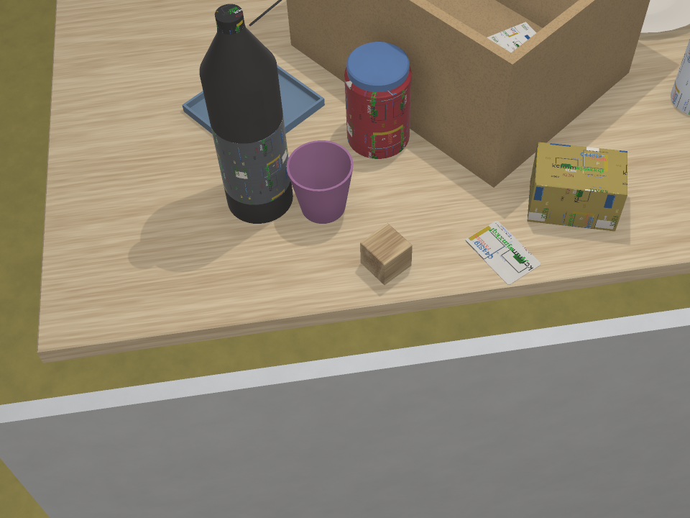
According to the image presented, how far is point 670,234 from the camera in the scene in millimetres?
1189

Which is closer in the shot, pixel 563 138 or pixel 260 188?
pixel 260 188

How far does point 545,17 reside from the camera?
1396mm

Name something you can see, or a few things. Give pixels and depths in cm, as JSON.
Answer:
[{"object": "block", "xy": [386, 254], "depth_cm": 113.1}, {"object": "card", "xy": [502, 252], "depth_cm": 118.1}]

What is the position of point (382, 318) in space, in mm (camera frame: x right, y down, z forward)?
(87, 139, 2193)

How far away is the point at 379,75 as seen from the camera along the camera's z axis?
46.07 inches

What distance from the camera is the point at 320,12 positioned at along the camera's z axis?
51.11 inches

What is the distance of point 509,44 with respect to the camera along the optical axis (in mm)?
1378

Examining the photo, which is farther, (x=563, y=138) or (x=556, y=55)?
(x=563, y=138)

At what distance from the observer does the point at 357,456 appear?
1.101m

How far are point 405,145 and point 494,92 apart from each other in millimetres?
191

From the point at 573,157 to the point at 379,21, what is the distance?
303 mm

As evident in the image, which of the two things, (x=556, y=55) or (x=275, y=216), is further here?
(x=275, y=216)

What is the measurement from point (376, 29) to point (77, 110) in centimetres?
45.5

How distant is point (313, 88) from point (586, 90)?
1.265 ft

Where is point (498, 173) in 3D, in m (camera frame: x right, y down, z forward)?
(0.201, -0.112, 1.224)

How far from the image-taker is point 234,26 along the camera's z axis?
98.9 cm

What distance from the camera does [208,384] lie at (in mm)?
930
